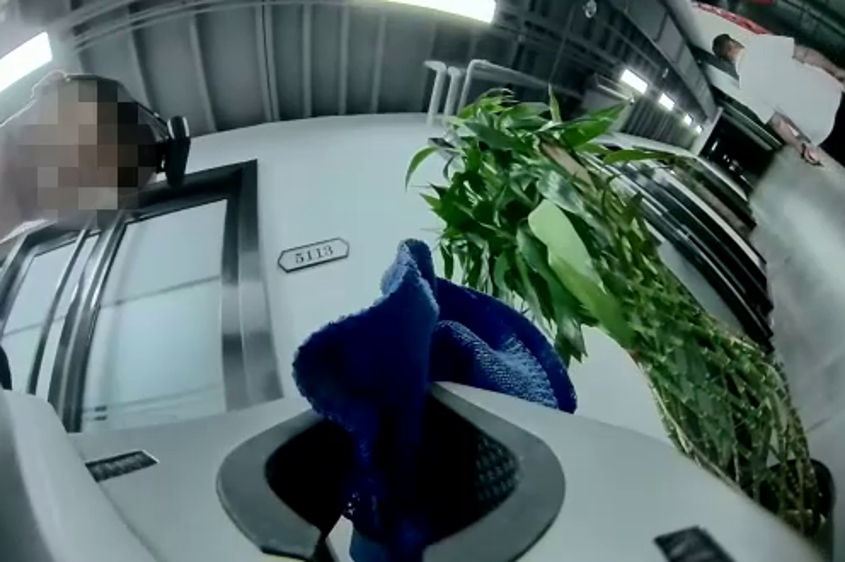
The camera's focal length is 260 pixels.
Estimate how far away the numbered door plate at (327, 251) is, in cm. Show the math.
Actual size ≈ 26.6 cm
Opposite edges: (278, 263), (348, 245)
Apparent size = sqrt((348 - 278)^2 + (263 - 245)^2) = 72 px
Distance from the camera = focal length * actual size / apparent size = 260 * 26.6 / 72 = 96.1 cm
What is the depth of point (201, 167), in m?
1.321
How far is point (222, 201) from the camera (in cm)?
119.3
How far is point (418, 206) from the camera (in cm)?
119.8
